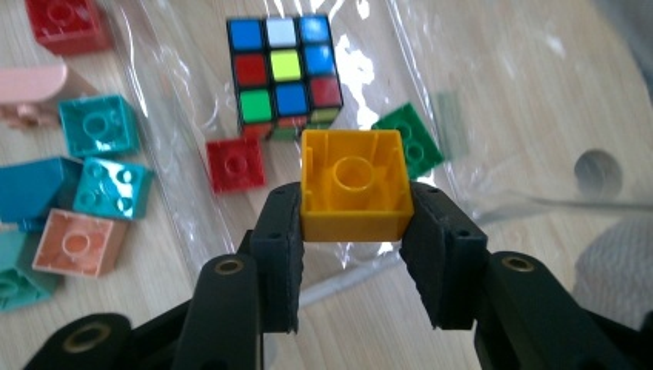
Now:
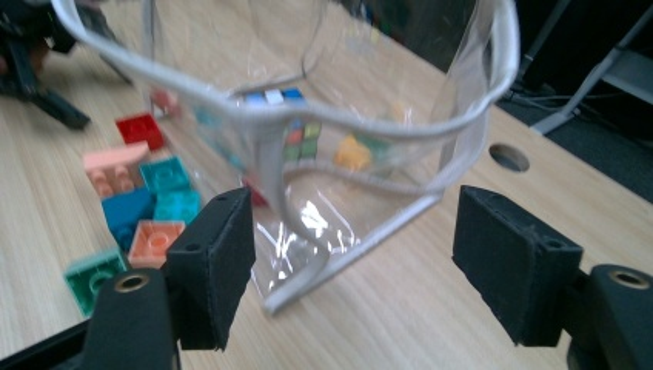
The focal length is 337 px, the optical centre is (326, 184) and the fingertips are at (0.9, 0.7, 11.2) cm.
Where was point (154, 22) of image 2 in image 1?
out of view
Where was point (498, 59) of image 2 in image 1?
out of view
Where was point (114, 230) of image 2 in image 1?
[12, 221]
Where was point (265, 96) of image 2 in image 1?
[265, 27]
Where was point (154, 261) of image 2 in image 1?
[69, 274]
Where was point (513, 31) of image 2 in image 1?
out of view
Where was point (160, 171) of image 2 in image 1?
[90, 119]
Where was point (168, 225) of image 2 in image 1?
[92, 221]
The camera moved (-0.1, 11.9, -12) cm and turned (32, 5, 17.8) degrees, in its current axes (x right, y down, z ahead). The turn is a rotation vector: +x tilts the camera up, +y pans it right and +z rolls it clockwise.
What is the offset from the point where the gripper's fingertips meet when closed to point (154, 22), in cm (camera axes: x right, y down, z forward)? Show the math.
Same point in image 1: out of view, so can't triangulate
Estimated depth ≈ 26.4 cm
Right of the camera ≈ -13.6 cm
Down from the camera ≈ -12.9 cm
Offset = (right, down, depth) - fingertips = (-13.6, -12.9, 26.4) - (0.9, 0.7, 11.2) = (-14.5, -13.6, 15.2) cm
Would the fingertips close on that exact spot? no
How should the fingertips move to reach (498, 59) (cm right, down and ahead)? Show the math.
Same point in image 1: out of view, so can't triangulate
Estimated depth ≈ 14.8 cm
Right of the camera = (x - centre x) · depth / focal length = (498 - 326) · 14.8 / 337 = 7.6 cm
Down from the camera = (y - centre y) · depth / focal length = (59 - 184) · 14.8 / 337 = -5.5 cm
Offset = (right, down, depth) - fingertips = (7.6, -5.5, 14.8) - (0.9, 0.7, 11.2) = (6.7, -6.2, 3.6) cm
Would the fingertips close on that exact spot? no
